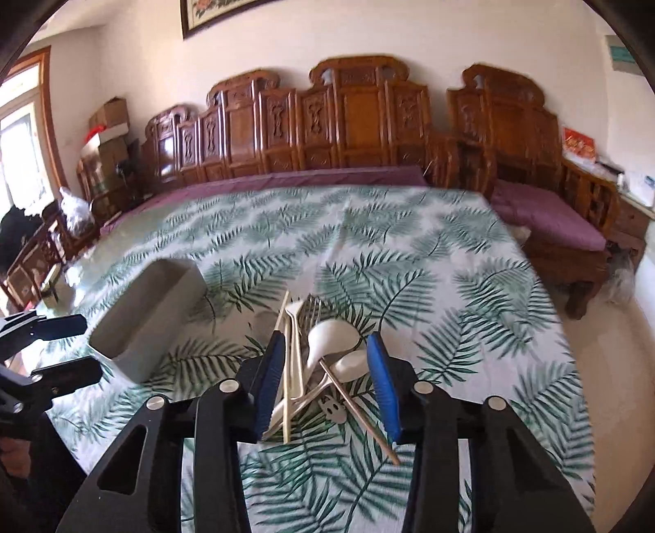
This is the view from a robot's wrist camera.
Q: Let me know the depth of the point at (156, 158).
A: 148.2 cm
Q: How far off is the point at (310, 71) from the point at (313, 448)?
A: 150.5 cm
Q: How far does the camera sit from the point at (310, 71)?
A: 101.8 cm
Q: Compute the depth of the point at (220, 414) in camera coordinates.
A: 6.2 cm
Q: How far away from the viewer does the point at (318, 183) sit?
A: 105.5 cm
